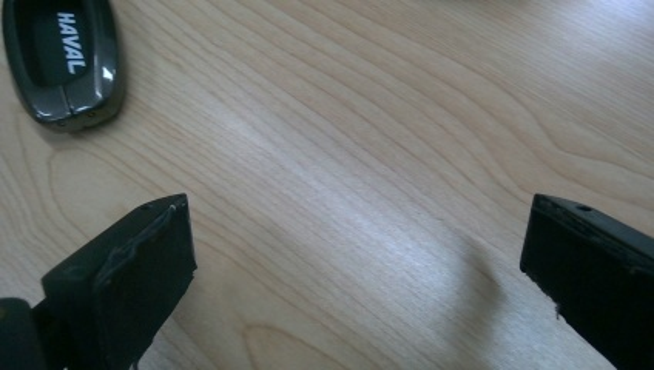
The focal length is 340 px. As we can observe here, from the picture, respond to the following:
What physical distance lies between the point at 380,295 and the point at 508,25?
13.6cm

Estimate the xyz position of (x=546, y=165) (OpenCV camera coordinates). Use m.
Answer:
(0.081, -0.007, 0.123)

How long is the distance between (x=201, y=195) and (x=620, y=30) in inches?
7.70

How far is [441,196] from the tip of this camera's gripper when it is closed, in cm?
3.2

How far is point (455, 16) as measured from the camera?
0.511ft

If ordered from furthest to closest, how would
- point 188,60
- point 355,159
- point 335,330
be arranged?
point 188,60, point 355,159, point 335,330

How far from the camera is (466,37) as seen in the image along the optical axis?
0.15m

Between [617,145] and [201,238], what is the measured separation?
15.7 centimetres

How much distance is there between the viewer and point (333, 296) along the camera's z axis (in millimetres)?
104

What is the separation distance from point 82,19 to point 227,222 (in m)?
0.11

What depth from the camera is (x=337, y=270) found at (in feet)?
0.35

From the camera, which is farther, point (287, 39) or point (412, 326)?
point (287, 39)

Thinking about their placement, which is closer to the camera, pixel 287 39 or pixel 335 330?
pixel 335 330

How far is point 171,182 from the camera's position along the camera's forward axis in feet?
0.40

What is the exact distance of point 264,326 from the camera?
101 millimetres

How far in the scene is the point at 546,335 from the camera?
0.10 metres

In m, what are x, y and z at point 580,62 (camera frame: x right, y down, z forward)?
(0.110, -0.053, 0.144)

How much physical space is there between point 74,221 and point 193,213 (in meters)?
0.04

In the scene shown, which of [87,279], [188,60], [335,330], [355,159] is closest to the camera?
[87,279]

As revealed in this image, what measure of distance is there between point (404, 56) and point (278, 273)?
0.10 metres

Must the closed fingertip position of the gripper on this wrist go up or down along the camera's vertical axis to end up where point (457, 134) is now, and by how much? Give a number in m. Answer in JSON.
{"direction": "up", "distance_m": 0.026}

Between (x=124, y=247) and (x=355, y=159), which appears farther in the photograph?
(x=355, y=159)

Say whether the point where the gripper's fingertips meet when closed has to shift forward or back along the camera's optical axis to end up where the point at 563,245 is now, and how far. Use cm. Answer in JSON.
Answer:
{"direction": "back", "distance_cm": 3.9}

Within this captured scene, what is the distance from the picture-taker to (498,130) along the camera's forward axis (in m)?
0.13

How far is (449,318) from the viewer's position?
3.99 inches

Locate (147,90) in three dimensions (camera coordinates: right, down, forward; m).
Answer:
(-0.074, -0.039, 0.138)

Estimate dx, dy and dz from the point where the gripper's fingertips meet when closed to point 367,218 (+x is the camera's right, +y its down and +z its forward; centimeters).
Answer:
(0.5, 0.5, 0.2)
